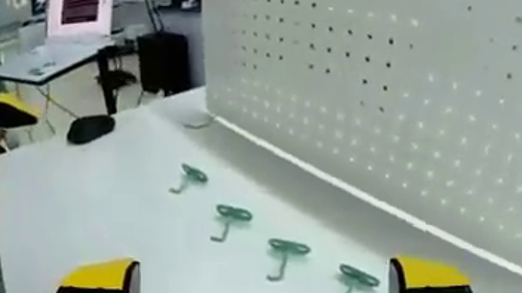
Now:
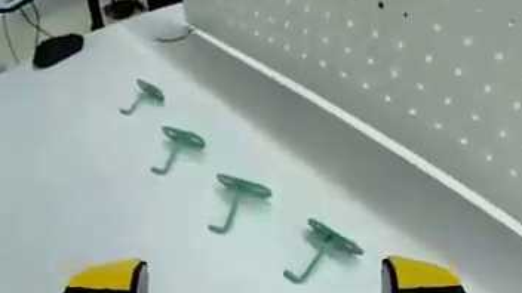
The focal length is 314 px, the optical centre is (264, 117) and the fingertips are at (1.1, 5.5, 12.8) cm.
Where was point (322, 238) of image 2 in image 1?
[351, 278]
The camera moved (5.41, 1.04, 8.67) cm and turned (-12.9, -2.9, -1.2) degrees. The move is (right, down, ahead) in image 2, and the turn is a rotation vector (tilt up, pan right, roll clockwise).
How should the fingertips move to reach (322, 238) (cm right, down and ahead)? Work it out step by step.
Match in image 1: (351, 278)
Lens distortion: too large to triangulate
Depth by eye ≈ 20.7 cm
Right of the camera ≈ 4.1 cm
Down from the camera ≈ 8.6 cm
From the fingertips = (right, down, depth) − fingertips = (4.1, 8.6, 20.7) − (1.1, 5.5, 12.8) = (3.0, 3.1, 7.9) cm
Between the fingers? no
